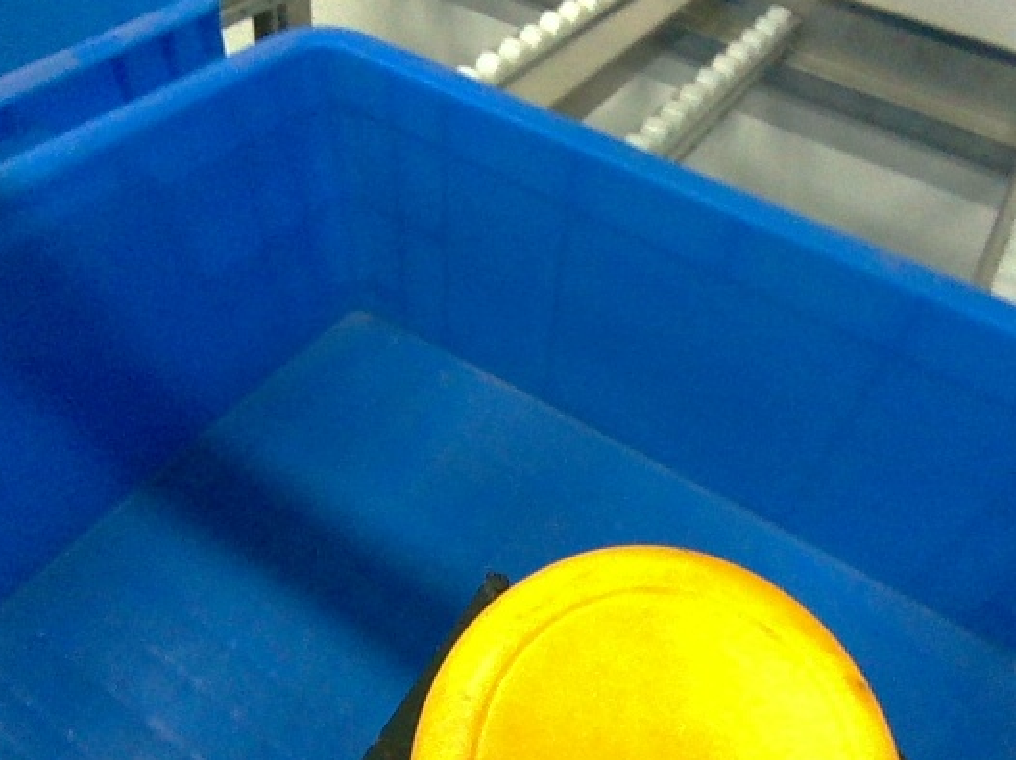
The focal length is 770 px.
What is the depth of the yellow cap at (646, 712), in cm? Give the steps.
Real span ≈ 3.8 cm
Opposite edges: (423, 712), (882, 712)
Apparent span = 882 - 423 = 459 px
Distance from the camera = focal length × real span / apparent span = 770 × 3.8 / 459 = 6.4 cm
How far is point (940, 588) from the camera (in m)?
0.35
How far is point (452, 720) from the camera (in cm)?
6.3
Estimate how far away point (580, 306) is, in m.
0.35
